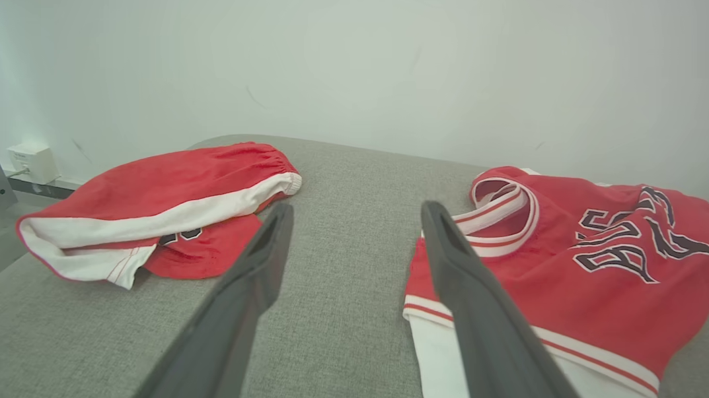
Looking at this photo, would you say pixel (672,350) is nearer to the camera than the jersey located at (591,262)?
yes
What's the distance to the shorts located at (161,202) from the camera position? A rough figure will do. Reply in plain English.
Depth: 27 centimetres.
Do you think pixel (429,338) or pixel (379,117) is closer to the camera? Reply in plain English.
Pixel (429,338) is closer to the camera.
What is the distance between the jersey located at (591,262) and the shorts located at (161,202), measured point to point? A rough figure will do. Reply in plain English.
35 centimetres or so.
Along the viewing direction, how far away is pixel (506,352)? A rough figure will do. Reply in plain English.
6 centimetres.
How do pixel (614,265) and pixel (263,139) compare, which is closer to the camera? Reply in plain English.
The closer one is pixel (614,265).
Estimate how far pixel (263,139) lies from pixel (614,265) in the physical scene. A rough figure will do. Reply in plain English.
They're about 47 centimetres apart.
